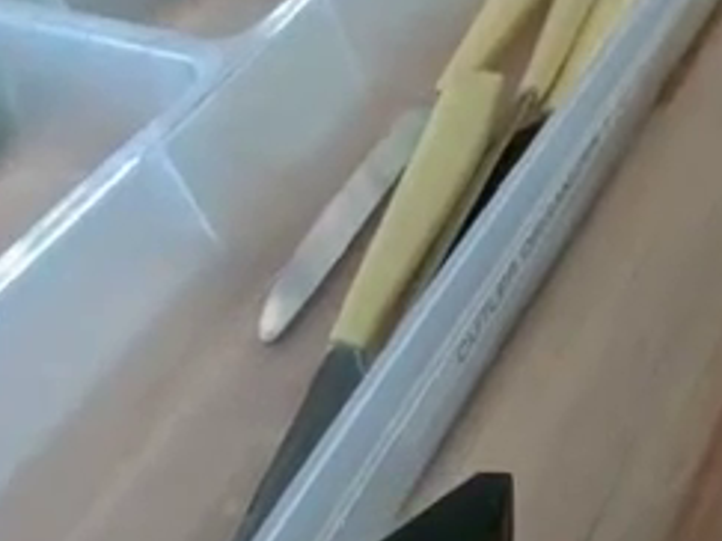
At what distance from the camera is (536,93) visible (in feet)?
1.03

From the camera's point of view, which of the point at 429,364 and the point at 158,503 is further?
the point at 158,503

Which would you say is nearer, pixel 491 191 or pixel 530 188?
pixel 530 188

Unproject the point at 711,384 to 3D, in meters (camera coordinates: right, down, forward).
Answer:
(0.089, 0.029, 0.233)

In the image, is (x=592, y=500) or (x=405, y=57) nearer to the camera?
(x=592, y=500)

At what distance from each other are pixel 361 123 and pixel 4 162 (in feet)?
0.42

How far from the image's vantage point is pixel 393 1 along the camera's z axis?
33.4 cm

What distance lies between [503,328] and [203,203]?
0.09 meters

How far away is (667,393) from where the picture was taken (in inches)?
9.23

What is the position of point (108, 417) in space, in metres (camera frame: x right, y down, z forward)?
(-0.064, 0.039, 0.269)

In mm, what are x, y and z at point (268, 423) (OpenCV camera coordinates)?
(-22, 39, 256)

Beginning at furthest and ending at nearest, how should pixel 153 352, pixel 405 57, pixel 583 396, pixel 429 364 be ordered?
pixel 405 57 > pixel 153 352 > pixel 583 396 > pixel 429 364

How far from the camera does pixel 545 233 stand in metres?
0.23

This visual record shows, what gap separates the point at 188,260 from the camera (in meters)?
0.29

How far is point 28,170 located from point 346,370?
0.529 feet

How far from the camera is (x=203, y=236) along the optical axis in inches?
11.31

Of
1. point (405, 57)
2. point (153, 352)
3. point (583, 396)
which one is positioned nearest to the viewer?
point (583, 396)

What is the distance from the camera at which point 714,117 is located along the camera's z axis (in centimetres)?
30.2

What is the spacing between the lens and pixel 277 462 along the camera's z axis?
0.805 ft

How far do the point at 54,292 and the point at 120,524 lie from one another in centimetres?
5.8

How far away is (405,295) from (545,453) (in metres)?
0.07

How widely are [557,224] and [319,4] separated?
10.8cm

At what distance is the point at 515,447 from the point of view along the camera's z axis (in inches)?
9.31
